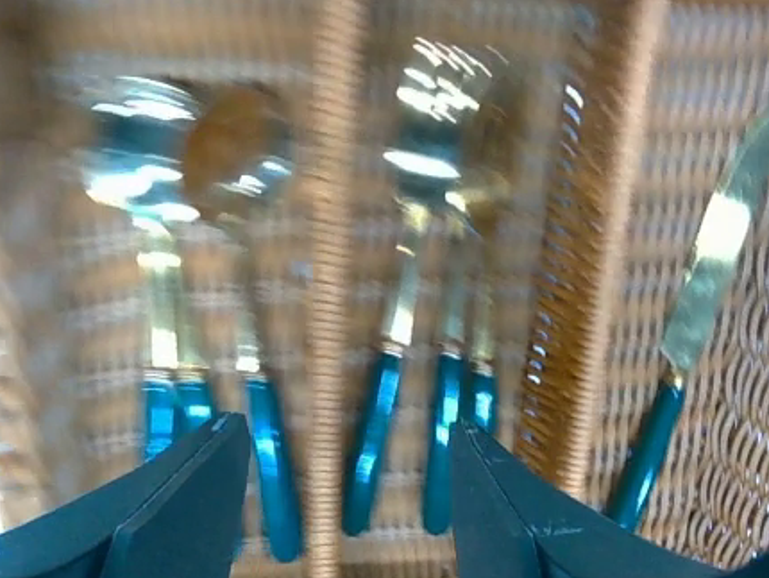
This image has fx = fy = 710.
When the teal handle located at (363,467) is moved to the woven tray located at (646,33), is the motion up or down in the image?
up
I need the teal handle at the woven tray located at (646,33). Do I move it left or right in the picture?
right
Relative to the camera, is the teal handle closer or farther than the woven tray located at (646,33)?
farther
